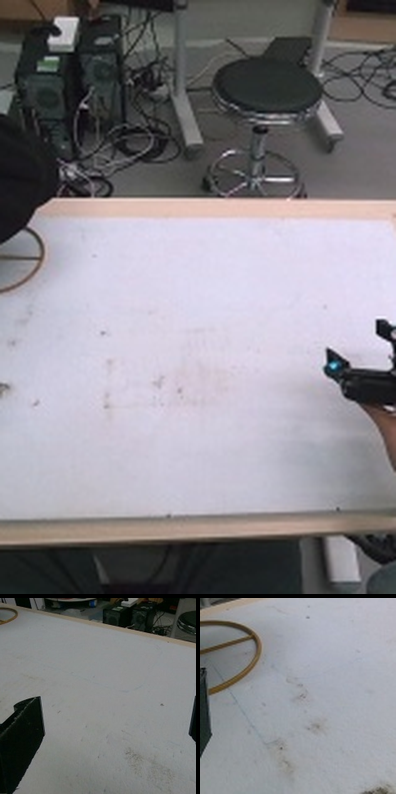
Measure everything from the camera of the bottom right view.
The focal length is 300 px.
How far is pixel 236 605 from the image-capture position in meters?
0.441

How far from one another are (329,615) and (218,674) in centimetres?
17.6

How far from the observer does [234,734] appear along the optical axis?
0.246m

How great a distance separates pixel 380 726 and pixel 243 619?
247 mm

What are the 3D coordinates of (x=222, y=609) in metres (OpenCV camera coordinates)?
(-0.113, -0.129, 0.432)

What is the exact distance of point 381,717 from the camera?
0.254m

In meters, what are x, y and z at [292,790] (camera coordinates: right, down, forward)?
(-0.004, 0.064, 0.207)

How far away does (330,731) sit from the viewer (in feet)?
0.803

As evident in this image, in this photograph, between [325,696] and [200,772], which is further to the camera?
[325,696]

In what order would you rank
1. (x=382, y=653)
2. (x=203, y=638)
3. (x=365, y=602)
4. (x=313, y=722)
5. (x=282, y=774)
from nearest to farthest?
(x=282, y=774)
(x=313, y=722)
(x=382, y=653)
(x=203, y=638)
(x=365, y=602)

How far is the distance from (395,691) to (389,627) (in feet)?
0.401

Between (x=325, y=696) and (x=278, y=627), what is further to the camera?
(x=278, y=627)

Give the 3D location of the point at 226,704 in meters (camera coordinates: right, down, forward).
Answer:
(-0.066, 0.007, 0.274)

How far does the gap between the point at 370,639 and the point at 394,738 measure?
14.8cm

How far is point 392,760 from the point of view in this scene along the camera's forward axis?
22.2 cm

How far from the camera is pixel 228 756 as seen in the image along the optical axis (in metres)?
0.230

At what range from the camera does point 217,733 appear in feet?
0.810

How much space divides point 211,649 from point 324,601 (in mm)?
186

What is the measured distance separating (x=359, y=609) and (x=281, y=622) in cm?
11.0

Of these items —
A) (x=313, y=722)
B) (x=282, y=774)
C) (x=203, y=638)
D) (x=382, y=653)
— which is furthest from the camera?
(x=203, y=638)

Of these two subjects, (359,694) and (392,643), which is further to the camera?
(392,643)

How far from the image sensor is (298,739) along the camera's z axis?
0.240 m

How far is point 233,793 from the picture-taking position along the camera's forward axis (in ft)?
0.676
